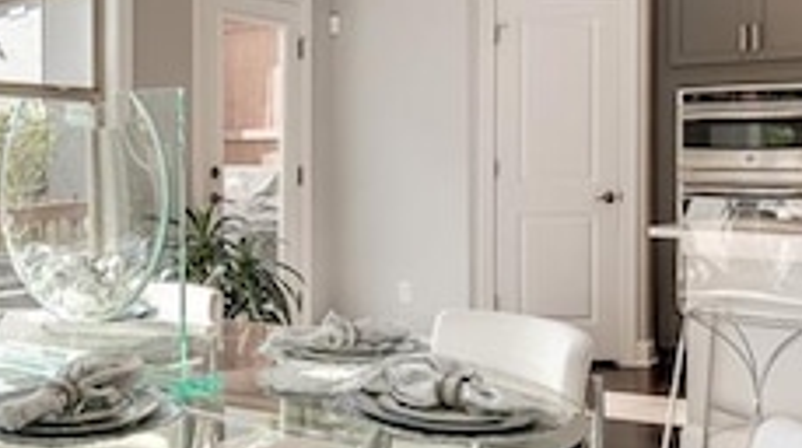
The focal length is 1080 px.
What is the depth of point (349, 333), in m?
2.31
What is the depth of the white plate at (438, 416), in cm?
176.2
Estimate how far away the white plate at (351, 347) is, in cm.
225.4
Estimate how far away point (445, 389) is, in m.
1.81
